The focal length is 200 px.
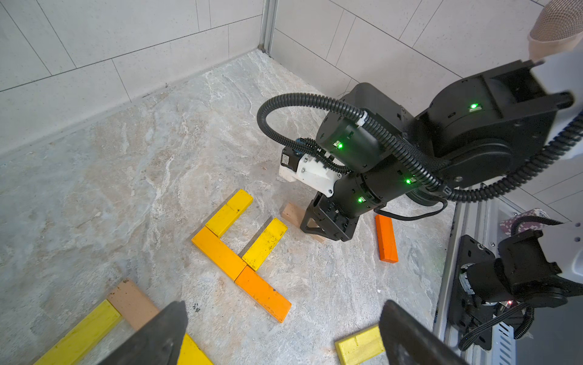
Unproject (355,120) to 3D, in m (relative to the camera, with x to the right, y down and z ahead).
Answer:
(0.062, -0.057, 0.176)

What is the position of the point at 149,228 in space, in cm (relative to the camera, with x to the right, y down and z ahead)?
(-20.7, 5.5, 31.8)

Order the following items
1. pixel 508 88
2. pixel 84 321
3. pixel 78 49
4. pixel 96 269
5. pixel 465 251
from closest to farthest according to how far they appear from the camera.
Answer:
pixel 508 88 < pixel 84 321 < pixel 96 269 < pixel 78 49 < pixel 465 251

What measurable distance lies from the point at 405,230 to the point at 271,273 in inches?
11.85

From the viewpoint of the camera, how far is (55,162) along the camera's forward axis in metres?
0.33

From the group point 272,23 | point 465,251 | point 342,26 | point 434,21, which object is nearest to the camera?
point 465,251

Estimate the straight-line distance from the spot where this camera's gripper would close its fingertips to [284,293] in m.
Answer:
0.24

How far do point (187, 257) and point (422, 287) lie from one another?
1.354 ft

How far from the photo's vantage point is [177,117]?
0.44 m

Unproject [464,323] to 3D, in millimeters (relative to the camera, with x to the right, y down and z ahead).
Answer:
(312, 212, 348)

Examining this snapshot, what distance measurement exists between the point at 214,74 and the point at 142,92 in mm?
176

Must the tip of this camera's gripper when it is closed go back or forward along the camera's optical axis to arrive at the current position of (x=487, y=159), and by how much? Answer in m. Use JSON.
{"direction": "forward", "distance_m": 0.066}

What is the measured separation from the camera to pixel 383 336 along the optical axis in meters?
0.09

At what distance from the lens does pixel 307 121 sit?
52.9 centimetres

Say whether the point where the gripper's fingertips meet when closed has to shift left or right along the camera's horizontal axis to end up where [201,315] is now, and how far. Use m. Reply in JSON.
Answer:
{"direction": "left", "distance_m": 0.111}

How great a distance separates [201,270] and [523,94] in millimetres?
388

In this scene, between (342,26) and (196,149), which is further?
(342,26)

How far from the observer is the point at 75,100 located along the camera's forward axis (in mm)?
372

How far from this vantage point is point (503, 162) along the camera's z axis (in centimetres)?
16.0

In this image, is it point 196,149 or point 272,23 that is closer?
point 196,149

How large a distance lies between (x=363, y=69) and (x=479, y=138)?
0.51m

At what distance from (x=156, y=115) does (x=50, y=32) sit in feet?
0.54

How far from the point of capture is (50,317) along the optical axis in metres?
0.24

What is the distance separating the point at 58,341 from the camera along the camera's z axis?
9.30 inches

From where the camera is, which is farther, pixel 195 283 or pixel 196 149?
pixel 196 149

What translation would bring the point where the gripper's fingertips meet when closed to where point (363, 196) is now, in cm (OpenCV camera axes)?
(10.0, -4.3, 15.9)

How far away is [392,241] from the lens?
0.39 meters
